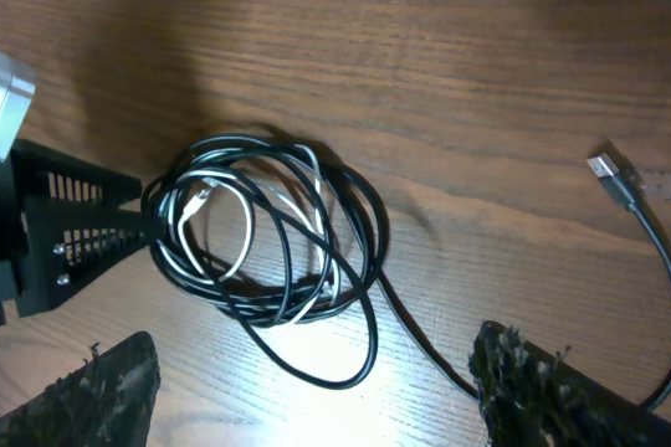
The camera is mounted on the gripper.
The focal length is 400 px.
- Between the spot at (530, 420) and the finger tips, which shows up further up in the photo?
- The finger tips.
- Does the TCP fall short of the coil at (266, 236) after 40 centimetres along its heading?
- No.
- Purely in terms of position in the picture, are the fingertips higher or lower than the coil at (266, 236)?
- Lower.
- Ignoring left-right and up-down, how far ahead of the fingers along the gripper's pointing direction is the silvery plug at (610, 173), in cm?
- Approx. 13.7 centimetres.
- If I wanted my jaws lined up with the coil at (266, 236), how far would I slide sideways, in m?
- 0.029 metres to the left.
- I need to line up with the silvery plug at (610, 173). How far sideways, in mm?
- 164 millimetres to the right.
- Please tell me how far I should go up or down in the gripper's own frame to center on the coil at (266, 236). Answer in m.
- 0.058 metres down.
